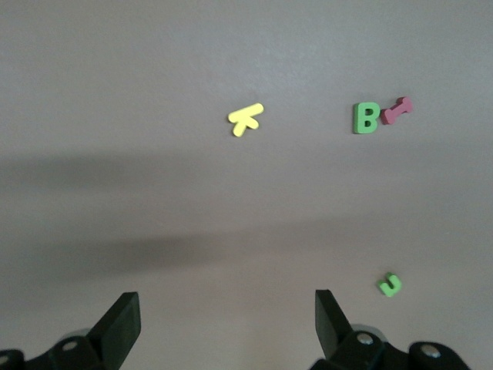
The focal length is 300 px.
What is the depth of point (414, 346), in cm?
9.9
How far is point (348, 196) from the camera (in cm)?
32.6
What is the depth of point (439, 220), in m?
0.36
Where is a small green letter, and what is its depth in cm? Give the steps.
Pixel: (390, 284)
Edges: (382, 292), (398, 277)
Size in pixels = √((398 − 382)² + (292 − 277)²) = 22 px
Physical size ≈ 2.6 cm
Depth = focal length × physical size ÷ size in pixels = 300 × 2.6 ÷ 22 = 35.5 cm
